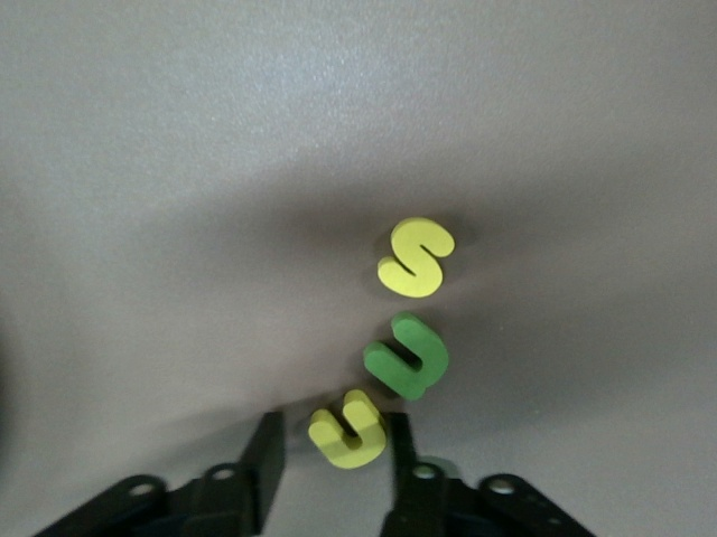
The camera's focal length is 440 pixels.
**Question:** From the camera, how far is pixel (391, 191)?
**Answer:** 137 mm

**Question:** What's the distance to the yellow arch letter near (361, 446) from the camera position?
**Answer:** 154 mm

**Question:** I want to know how far pixel (478, 35) is from the camera.
**Answer:** 127 mm

